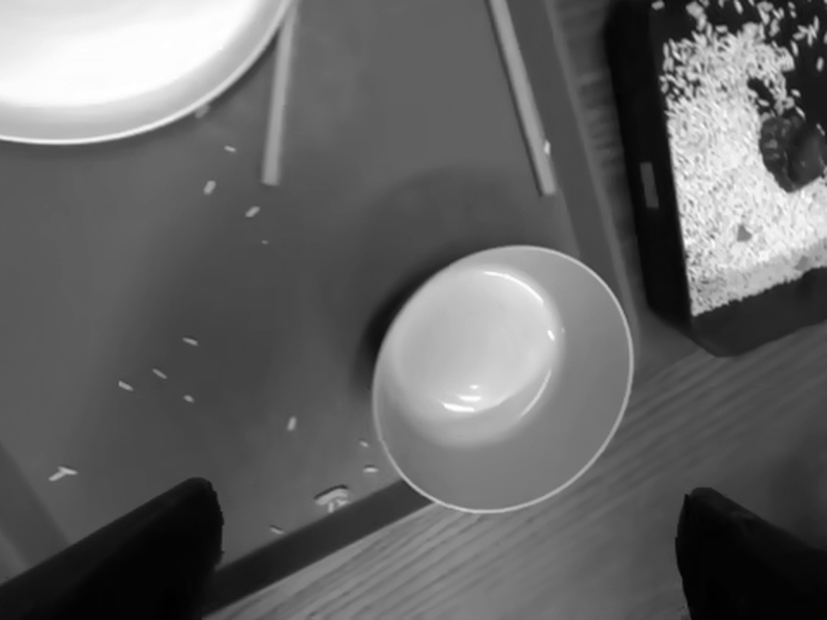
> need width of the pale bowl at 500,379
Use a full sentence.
The physical width of the pale bowl at 500,379 comes out to 12.0 cm.
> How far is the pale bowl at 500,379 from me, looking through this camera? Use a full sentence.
Along the camera's viewing axis, the pale bowl at 500,379 is 28.9 cm out.
